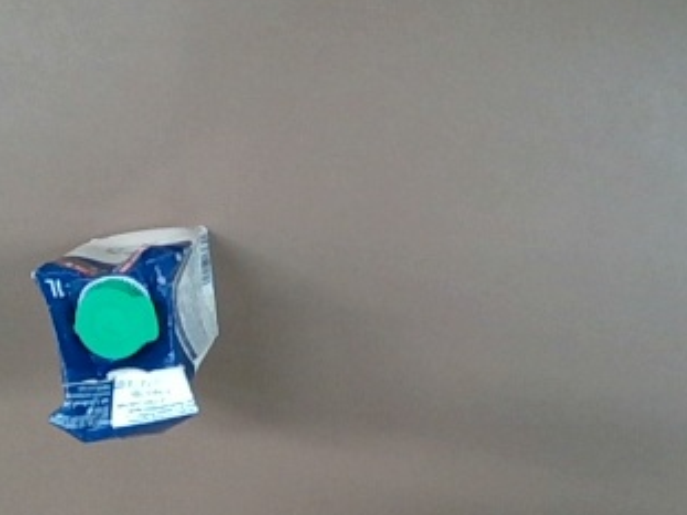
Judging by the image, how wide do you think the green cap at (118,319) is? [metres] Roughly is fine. 0.03 metres
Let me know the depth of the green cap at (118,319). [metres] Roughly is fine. 0.35 metres
